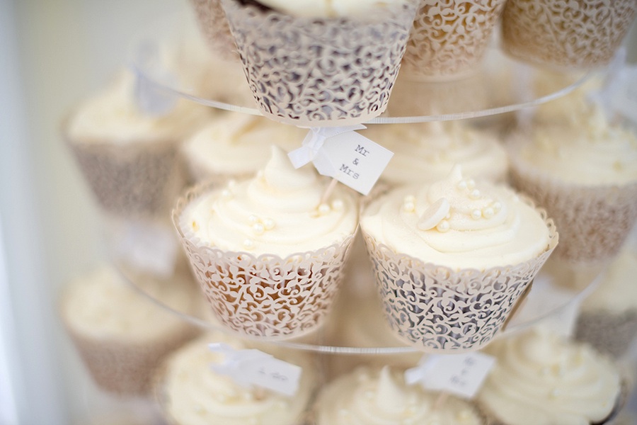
Decide: the white ribbon at pixel x=316, y=149 or the frosting swirl at pixel x=457, y=224, larger in actual size.
the frosting swirl
For my lab report, what is the width of the frosted cupcake at pixel x=454, y=258?
3 inches
Work out how far the frosting swirl at pixel x=457, y=224 is from the camera's viewpoint.
13 inches
